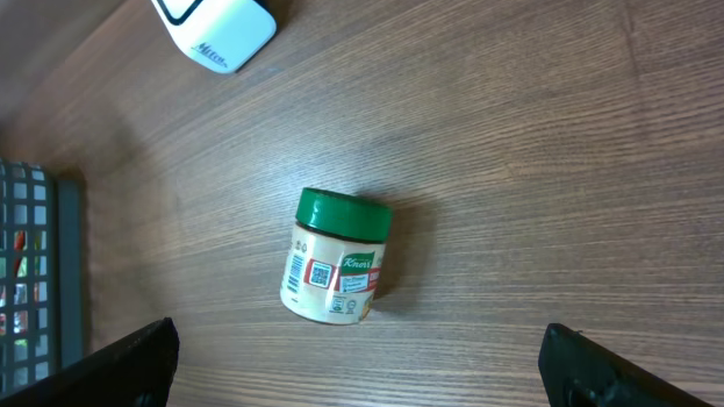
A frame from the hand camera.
Compute the norm of the vector from the spot at pixel (380, 178) to the spot at pixel (323, 319).
Options: 12 centimetres | 3 centimetres | 2 centimetres | 6 centimetres
12 centimetres
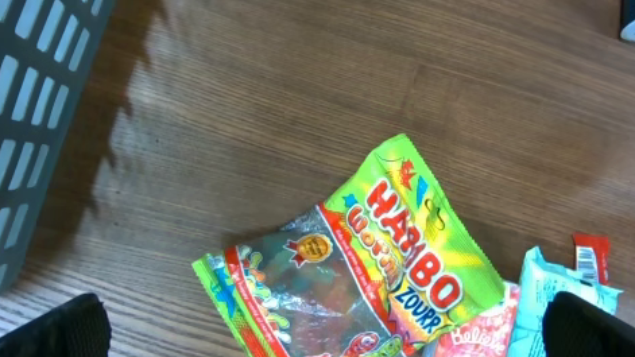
Compute the norm of the vector from the spot at pixel (519, 11) to the spot at pixel (185, 78).
Options: 10 centimetres | 17 centimetres | 43 centimetres | 27 centimetres
27 centimetres
